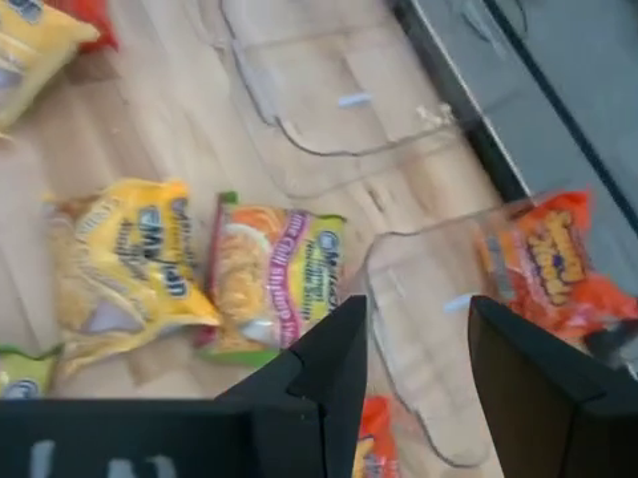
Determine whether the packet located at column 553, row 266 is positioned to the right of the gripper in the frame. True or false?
True.
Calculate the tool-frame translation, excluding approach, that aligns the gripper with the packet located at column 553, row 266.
15.2 cm to the right; 10.8 cm down.
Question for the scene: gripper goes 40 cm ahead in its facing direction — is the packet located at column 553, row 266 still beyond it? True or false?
False.
